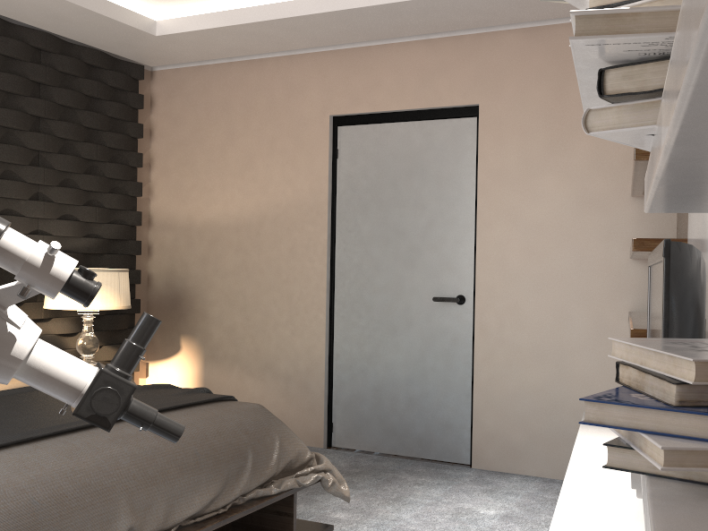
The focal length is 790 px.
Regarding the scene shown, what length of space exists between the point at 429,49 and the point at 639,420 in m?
4.18

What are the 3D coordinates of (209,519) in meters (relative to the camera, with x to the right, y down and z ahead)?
(-0.49, 0.87, 2.73)

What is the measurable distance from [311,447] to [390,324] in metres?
0.95

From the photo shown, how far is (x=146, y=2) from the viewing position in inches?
188

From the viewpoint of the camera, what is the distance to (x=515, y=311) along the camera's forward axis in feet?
14.3

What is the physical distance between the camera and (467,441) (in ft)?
14.9

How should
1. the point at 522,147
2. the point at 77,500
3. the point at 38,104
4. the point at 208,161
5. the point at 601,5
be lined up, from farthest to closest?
the point at 208,161 > the point at 38,104 > the point at 522,147 > the point at 77,500 > the point at 601,5

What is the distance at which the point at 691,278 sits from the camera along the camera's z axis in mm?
1335

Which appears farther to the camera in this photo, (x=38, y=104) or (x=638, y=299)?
(x=38, y=104)

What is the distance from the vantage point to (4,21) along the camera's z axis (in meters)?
4.61

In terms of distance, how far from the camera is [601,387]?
4.12 m

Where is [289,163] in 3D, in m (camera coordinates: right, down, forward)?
(-0.41, -0.66, 5.13)

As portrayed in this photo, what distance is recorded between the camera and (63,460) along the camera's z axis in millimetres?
2352

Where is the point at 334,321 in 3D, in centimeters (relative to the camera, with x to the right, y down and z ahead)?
(-12, 36, 501)

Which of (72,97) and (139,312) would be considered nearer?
(72,97)

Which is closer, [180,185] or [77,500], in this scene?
[77,500]

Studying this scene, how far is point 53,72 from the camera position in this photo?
4.88m

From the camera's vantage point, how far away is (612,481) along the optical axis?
276 cm

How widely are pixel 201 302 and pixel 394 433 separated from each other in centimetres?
164

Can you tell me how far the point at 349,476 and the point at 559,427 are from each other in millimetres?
1181

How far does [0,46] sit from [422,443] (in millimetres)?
3302

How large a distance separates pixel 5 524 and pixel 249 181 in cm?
344

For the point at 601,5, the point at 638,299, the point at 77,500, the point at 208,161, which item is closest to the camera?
the point at 601,5
